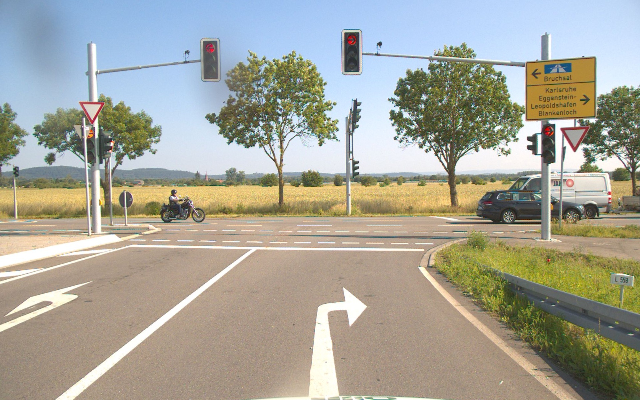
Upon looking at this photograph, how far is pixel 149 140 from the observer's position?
45.6 metres

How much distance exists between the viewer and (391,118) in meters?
45.0

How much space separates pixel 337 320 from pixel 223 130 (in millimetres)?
37233

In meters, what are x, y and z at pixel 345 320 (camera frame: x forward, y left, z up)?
(6.69, -0.25, -1.46)

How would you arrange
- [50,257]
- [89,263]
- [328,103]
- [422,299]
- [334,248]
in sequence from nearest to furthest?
1. [422,299]
2. [89,263]
3. [50,257]
4. [334,248]
5. [328,103]

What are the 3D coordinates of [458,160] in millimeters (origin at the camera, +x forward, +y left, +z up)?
(43200, -10716, 2766)

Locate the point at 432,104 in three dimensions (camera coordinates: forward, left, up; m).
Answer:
(39.41, -7.85, 6.42)

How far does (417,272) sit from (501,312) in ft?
10.6

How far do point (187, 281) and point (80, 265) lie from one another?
301 cm

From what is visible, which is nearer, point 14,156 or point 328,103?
point 328,103

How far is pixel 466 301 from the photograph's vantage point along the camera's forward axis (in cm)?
761

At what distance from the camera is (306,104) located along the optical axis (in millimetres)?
43305

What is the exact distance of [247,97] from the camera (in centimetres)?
4413

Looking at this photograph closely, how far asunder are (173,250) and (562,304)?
9484 millimetres

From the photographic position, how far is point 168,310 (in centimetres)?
668

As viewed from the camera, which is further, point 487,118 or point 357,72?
point 487,118

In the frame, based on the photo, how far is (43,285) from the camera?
837cm

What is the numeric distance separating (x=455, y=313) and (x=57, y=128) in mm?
42478

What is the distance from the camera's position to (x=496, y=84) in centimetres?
4134

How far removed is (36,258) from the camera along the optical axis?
37.5 feet

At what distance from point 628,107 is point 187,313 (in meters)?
43.6

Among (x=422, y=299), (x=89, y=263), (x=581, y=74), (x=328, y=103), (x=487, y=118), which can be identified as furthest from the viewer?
(x=487, y=118)

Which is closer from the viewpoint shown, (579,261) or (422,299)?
(422,299)
